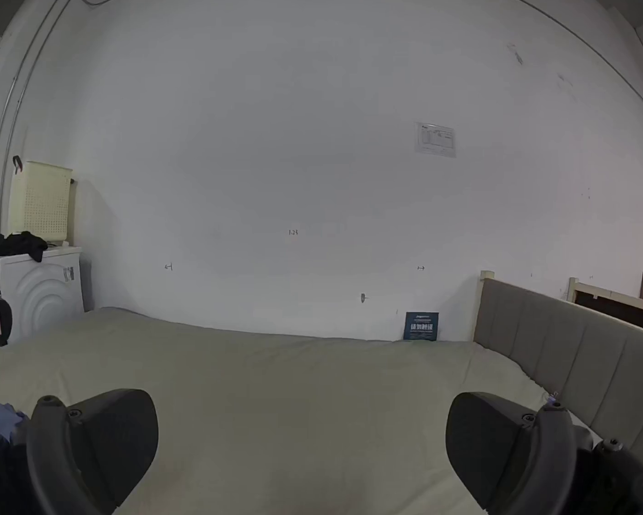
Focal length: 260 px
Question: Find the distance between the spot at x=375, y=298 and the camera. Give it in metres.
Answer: approx. 1.201m

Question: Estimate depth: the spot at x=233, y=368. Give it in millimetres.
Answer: approx. 781mm

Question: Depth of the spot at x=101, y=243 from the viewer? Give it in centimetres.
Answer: approx. 117.4cm

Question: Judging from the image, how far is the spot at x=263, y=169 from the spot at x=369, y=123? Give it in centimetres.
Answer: approx. 55.6cm

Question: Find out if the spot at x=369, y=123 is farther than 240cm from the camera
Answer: no

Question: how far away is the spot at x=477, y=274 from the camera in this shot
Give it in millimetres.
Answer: approx. 1196mm

